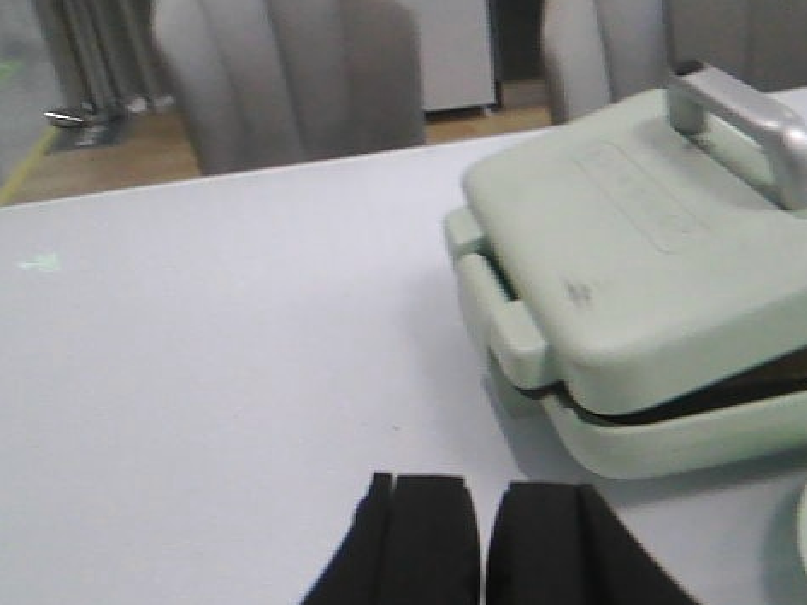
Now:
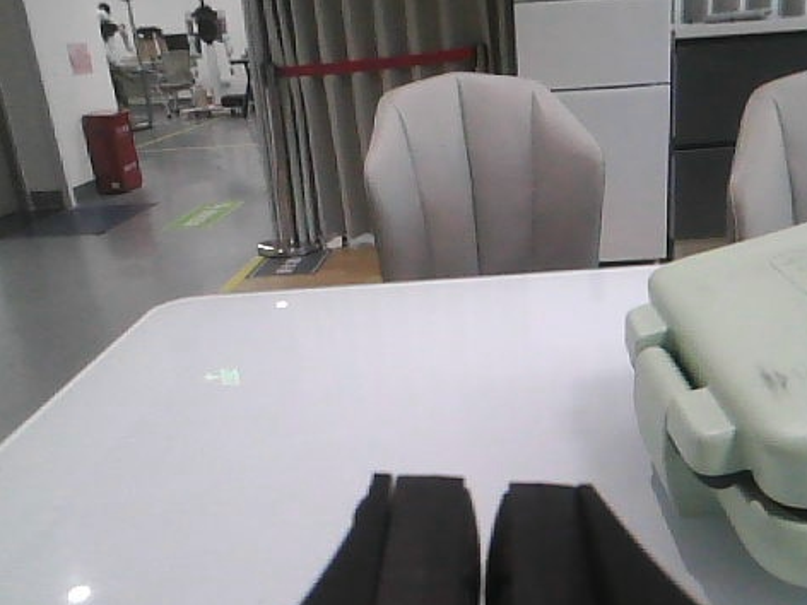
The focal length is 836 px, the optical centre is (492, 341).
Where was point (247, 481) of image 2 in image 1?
[70, 431]
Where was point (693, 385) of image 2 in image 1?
[510, 295]
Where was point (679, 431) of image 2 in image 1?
[499, 347]
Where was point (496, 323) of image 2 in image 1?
[319, 219]
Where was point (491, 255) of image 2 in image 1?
[311, 120]
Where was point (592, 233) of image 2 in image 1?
[413, 88]
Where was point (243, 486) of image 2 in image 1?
[67, 437]
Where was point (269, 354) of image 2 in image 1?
[74, 279]
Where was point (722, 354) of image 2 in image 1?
[532, 266]
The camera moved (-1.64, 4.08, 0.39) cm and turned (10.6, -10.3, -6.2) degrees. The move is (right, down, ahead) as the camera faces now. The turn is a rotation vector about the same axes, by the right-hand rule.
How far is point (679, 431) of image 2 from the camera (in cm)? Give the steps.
Same point in image 1: (499, 347)
Lens distortion: small
Corrected for the turn = (499, 347) rotated by (-10.6, 10.3, 6.2) degrees = (644, 514)
Parallax in y = 514 - 431 = 83 px
Pixels from centre = 514 - 341 = 173 px
Depth = (focal length · move down - pixels from centre · move ahead) / parallax = (836 · 4.08 - 173 · 0.39) / 83 = (3410.88 - 67.47) / 83 = 3343.41 / 83 = 40.3 cm
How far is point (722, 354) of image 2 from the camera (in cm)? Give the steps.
Same point in image 1: (532, 266)
Lens distortion: small
Corrected for the turn = (532, 266) rotated by (-10.6, 10.3, 6.2) degrees = (686, 435)
Parallax in y = 435 - 354 = 81 px
Pixels from centre = 435 - 341 = 94 px
Depth = (focal length · move down - pixels from centre · move ahead) / parallax = (836 · 4.08 - 94 · 0.39) / 81 = (3410.88 - 36.66) / 81 = 3374.22 / 81 = 41.7 cm
